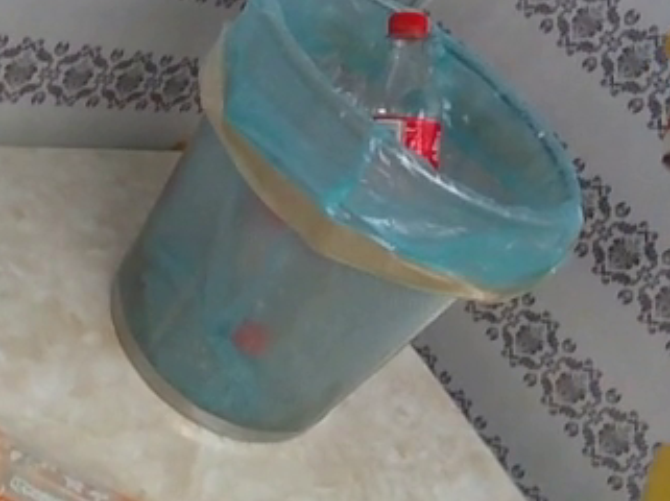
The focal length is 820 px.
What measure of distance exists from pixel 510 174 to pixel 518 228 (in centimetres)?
16.3

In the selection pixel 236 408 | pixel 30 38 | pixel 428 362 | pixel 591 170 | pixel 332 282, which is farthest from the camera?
pixel 428 362

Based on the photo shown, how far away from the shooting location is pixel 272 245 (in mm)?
530

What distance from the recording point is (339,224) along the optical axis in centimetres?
48.5

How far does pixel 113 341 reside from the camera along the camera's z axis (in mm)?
630

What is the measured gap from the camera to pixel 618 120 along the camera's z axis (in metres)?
0.79

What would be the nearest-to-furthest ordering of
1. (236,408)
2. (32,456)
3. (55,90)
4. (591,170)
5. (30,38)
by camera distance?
(32,456) < (236,408) < (30,38) < (55,90) < (591,170)

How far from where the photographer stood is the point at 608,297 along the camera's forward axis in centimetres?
81.8

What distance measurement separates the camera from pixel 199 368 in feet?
1.96

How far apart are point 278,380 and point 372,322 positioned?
0.09 m

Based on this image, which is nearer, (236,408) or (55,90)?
(236,408)

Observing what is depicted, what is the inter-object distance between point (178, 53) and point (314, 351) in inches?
14.18

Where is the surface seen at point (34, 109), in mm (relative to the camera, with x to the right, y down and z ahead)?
(-274, -128, 720)

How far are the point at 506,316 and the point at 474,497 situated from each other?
0.20 meters

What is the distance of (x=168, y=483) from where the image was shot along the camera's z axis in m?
0.57

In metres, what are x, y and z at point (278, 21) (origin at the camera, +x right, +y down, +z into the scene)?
(-0.034, -0.139, 0.490)

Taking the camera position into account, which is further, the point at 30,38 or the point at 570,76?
the point at 570,76

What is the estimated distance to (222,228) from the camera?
0.55 m

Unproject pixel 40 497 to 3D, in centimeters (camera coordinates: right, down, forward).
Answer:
(-15.1, 12.7, 41.9)

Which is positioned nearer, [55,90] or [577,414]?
[55,90]

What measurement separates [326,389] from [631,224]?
35.9cm

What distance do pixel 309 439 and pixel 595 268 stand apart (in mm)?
333

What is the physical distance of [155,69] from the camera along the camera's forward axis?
2.563 ft
